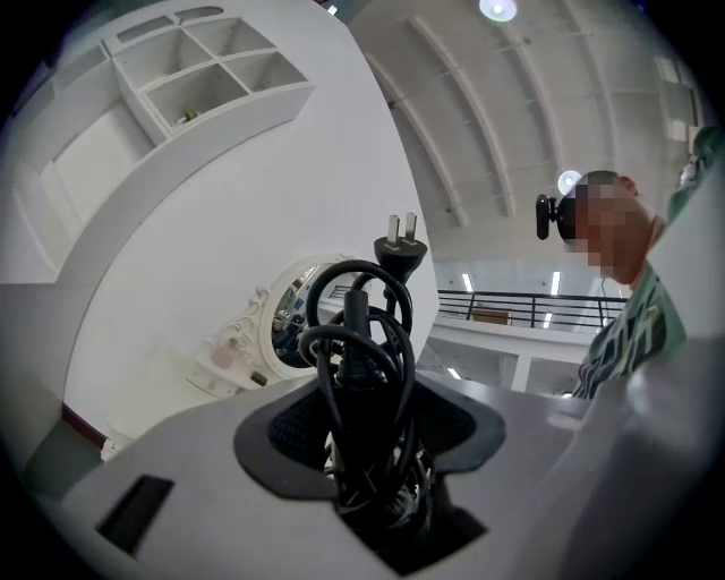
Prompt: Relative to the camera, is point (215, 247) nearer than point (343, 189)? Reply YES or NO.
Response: YES

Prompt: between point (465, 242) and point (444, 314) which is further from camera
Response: point (465, 242)

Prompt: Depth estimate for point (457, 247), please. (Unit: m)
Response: 4.99

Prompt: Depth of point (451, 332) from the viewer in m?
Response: 3.11

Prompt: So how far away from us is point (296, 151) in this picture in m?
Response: 0.67

